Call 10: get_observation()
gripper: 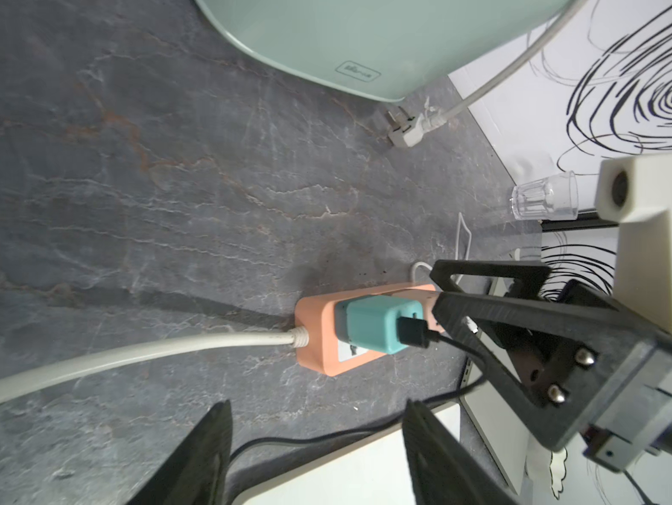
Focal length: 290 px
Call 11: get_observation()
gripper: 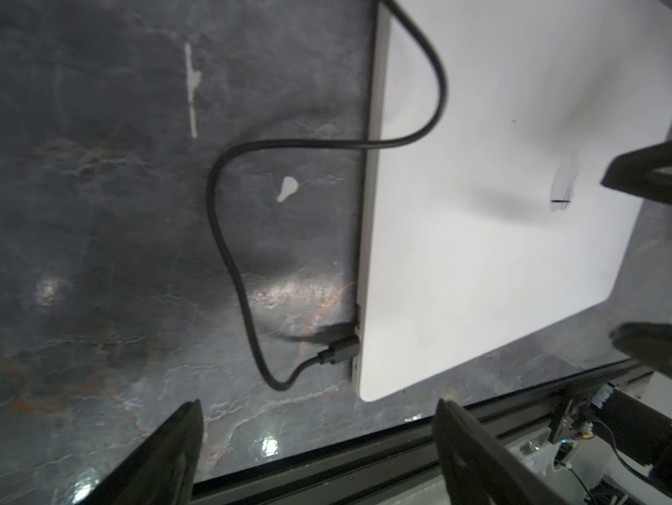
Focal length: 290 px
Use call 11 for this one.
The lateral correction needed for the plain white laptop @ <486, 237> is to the right.
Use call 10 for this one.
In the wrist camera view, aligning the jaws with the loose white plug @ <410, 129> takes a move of 8.9 centimetres right and 6.1 centimetres up.
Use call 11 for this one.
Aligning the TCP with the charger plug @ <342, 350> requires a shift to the right.
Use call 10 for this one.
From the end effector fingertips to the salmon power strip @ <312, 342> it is 10.7 centimetres.
